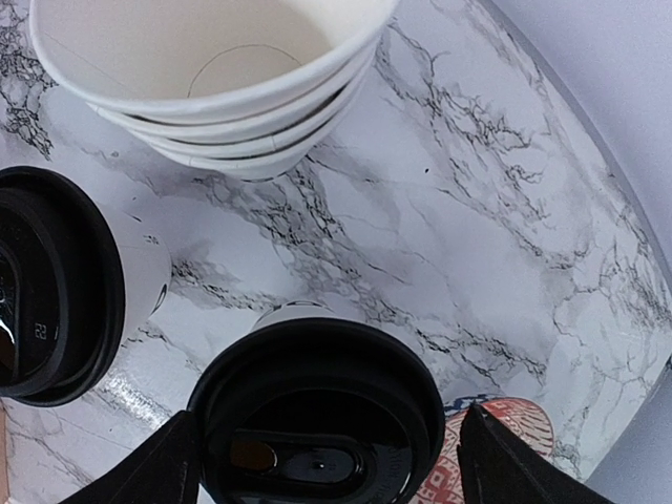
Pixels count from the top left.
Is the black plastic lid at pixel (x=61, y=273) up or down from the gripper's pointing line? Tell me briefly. You'd move up.
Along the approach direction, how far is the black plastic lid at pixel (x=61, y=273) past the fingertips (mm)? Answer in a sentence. The approach depth from the fingertips to the black plastic lid at pixel (x=61, y=273) is about 14 millimeters.
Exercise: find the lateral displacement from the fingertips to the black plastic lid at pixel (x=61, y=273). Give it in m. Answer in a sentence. With respect to the gripper tips, the lateral displacement of the black plastic lid at pixel (x=61, y=273) is 0.080 meters to the left.
